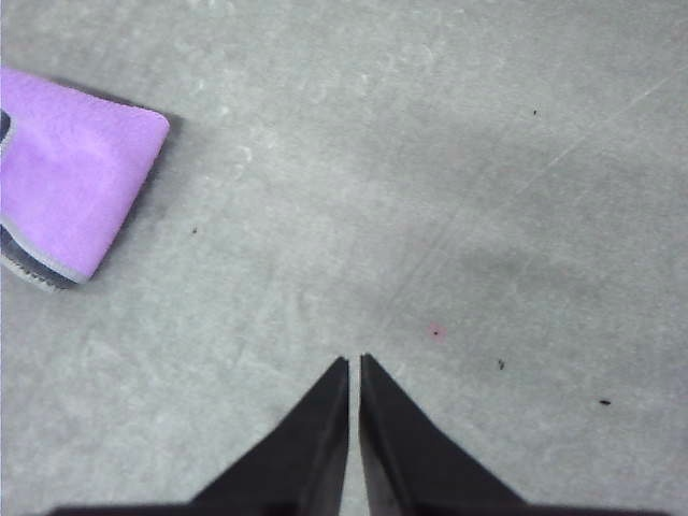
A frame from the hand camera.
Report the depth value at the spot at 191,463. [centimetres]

26.3 centimetres

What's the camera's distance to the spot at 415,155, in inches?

11.5 inches

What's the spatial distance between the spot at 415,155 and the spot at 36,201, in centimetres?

21.8 centimetres

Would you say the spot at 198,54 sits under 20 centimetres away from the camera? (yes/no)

no

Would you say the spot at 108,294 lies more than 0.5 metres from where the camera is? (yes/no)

no

